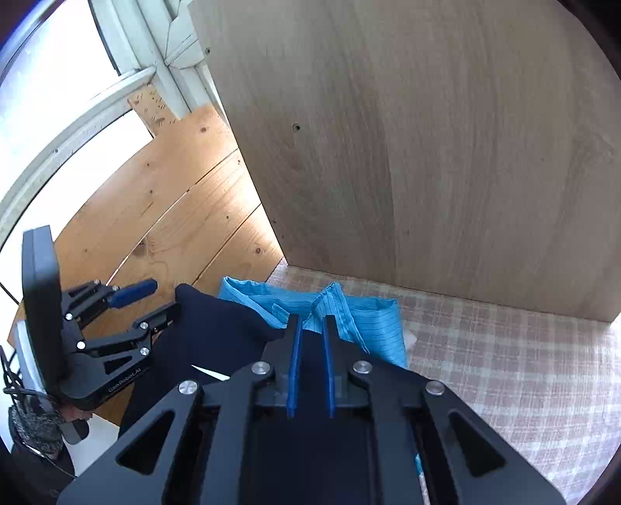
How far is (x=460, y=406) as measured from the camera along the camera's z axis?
0.05 m

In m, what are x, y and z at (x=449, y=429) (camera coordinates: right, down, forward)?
(0.038, 0.047, 0.045)

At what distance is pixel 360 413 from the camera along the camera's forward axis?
0.212ft

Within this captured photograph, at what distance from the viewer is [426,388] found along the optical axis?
0.206 ft

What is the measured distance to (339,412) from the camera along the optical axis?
0.07m

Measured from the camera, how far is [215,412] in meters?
0.06

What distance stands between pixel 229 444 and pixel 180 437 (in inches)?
0.60

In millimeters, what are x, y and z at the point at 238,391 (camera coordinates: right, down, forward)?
(-22, 41, 64)

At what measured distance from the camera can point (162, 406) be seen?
0.181 ft

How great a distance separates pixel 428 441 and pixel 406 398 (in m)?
0.02

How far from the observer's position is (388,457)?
0.04 metres

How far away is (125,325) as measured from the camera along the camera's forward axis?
0.23m

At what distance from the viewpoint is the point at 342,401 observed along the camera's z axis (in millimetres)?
66

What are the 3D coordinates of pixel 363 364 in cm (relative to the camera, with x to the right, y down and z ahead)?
(1.9, 3.8, 7.8)
